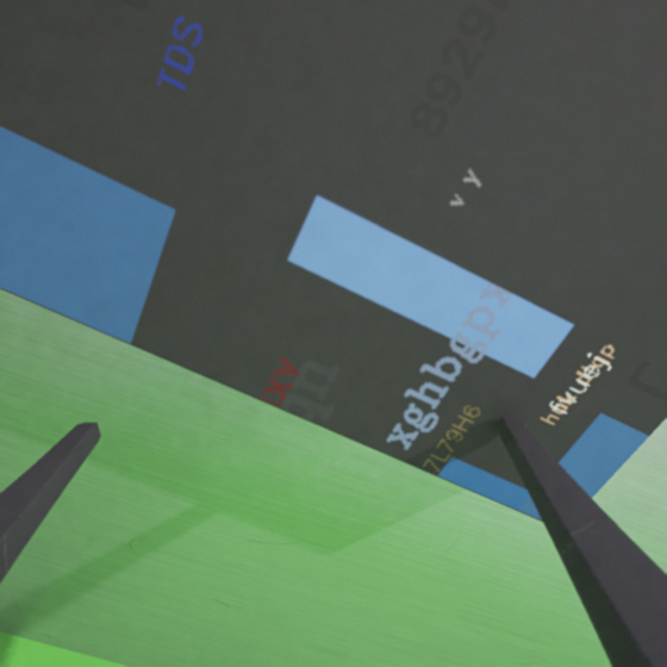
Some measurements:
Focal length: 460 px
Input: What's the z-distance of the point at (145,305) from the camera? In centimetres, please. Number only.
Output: 10.9
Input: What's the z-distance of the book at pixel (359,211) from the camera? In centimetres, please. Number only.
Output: 9.8
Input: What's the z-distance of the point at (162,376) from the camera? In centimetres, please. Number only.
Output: 15.1
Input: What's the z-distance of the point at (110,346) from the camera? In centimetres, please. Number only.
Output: 14.8
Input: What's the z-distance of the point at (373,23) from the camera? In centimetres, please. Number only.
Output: 8.5
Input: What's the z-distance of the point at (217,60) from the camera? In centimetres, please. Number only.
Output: 8.8
